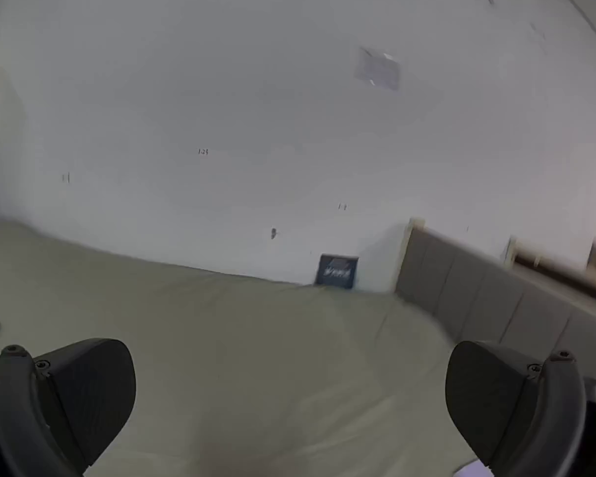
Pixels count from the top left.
the surface at (78,109) observed depth: 88.2 cm
depth of the surface at (488,172): 126.5 cm
the surface at (121,189) depth value: 100.8 cm
viewer distance to the surface at (259,98): 101.4 cm
the surface at (121,189) to the surface at (78,109) straight line: 43.5 cm
camera range to the surface at (61,120): 87.6 cm
